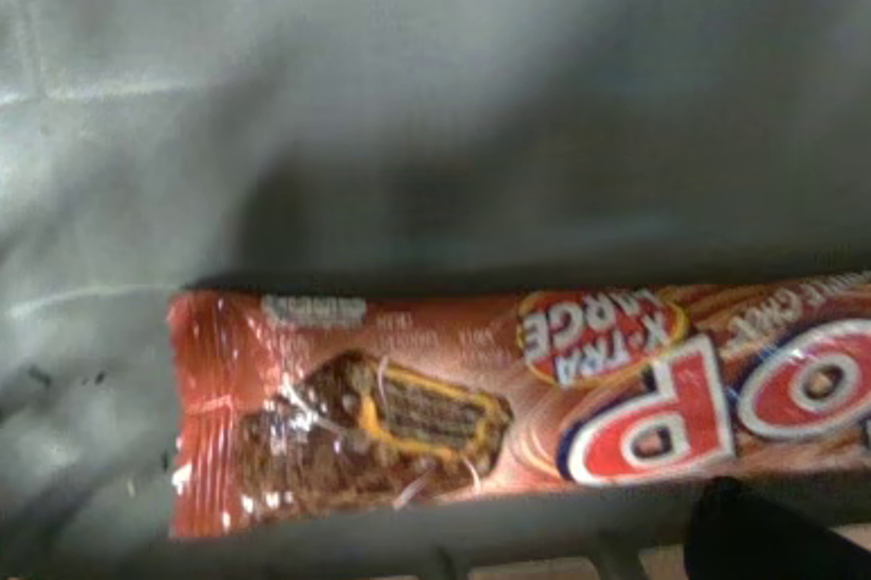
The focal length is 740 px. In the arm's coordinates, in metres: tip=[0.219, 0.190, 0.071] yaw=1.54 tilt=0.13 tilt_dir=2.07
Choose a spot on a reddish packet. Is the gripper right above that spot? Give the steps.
Reddish packet: pixel (371, 402)
Going straight down, the gripper lands at: (304, 358)
Offset right in the image ≈ 0.012 m
Offset up in the image ≈ -0.009 m
Image right, in the arm's axes = (cos(yaw), sin(yaw)) = (cos(1.54), sin(1.54)) = (0.031, 1.000)
Image up, in the arm's axes = (-sin(yaw), cos(yaw)) = (-1.000, 0.031)
Move = offset right × image right + offset up × image up = 0.012 × (0.031, 1.000) + (-0.009) × (-1.000, 0.031) = (0.009, 0.012) m
Goal = tip + move = (0.219, 0.190) + (0.009, 0.012) = (0.228, 0.202) m
Length of the move = √(0.009² + 0.012²) = 0.015 m
Lined up (within 0.02 m)? 0.015 < 0.02, so yes
